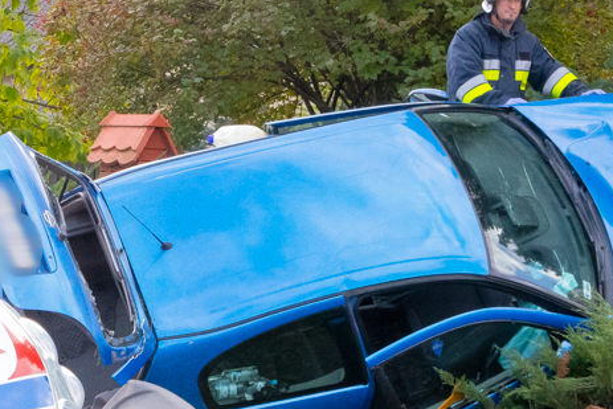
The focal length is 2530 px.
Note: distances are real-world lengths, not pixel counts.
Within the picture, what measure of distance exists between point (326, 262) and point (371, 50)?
41.9 feet

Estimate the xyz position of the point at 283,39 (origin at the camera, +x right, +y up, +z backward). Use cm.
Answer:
(-21, 154, -2364)

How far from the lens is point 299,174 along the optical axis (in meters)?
12.2

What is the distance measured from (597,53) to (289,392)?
13.3 meters

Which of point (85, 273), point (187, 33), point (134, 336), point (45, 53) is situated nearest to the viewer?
point (134, 336)

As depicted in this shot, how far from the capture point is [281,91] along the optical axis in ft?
87.4

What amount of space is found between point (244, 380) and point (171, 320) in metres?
0.50

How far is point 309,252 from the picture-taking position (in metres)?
11.5

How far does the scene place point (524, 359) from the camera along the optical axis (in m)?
11.6

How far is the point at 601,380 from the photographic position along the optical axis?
11.3m

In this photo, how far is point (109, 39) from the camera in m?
24.4

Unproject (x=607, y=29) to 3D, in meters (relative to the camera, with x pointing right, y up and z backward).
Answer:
(2.94, 1.71, -24.73)

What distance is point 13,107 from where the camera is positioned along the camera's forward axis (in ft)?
95.1

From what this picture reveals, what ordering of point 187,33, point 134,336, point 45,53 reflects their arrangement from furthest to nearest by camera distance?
point 45,53 → point 187,33 → point 134,336

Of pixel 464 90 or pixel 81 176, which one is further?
pixel 464 90

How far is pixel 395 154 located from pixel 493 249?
0.86 meters

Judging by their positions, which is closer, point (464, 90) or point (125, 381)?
point (125, 381)

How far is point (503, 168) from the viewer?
13.1 metres

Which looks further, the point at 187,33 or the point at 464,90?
the point at 187,33

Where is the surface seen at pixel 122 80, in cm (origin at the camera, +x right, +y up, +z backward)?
(-185, 125, -2566)

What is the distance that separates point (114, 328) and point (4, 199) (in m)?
1.79

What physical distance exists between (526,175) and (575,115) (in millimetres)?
925

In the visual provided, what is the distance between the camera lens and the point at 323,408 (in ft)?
37.3
